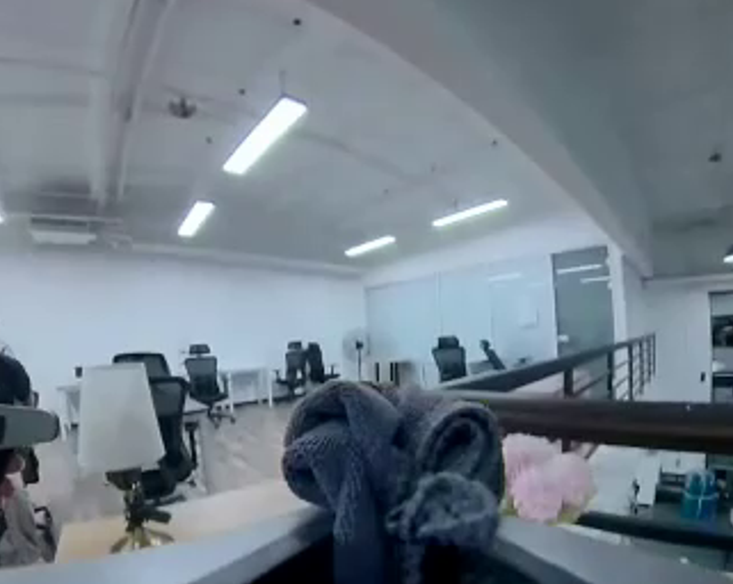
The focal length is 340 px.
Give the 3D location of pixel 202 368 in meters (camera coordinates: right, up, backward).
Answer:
(-2.255, -1.000, -4.430)

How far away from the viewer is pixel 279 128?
2437mm

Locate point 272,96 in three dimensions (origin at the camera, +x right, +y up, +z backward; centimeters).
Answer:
(-90.1, 186.4, -309.1)

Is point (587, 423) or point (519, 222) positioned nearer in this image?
point (587, 423)

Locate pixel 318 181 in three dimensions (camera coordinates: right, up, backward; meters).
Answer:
(-0.663, 1.522, -4.689)

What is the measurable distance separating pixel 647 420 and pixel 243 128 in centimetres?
403.0

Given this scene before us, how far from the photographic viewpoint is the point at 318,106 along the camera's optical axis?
3.264 m

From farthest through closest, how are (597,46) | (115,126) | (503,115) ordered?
(115,126) > (597,46) > (503,115)

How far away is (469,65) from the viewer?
3.590ft

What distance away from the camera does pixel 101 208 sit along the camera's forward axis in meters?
4.351

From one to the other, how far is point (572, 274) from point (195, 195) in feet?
17.641

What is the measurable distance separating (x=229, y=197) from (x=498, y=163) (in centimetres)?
379.1

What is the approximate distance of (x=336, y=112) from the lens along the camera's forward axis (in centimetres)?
337.1

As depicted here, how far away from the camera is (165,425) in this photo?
1681 mm

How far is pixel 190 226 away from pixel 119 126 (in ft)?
5.172

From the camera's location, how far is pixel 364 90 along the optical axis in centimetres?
304.8

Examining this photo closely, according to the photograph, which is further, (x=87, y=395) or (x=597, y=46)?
(x=597, y=46)

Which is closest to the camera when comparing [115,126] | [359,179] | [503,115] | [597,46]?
[503,115]

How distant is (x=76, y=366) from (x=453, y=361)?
5.147 m

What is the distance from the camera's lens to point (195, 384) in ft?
14.080

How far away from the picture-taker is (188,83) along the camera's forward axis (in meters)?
2.751

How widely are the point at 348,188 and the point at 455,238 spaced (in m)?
1.892

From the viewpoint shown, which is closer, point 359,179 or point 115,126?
point 115,126
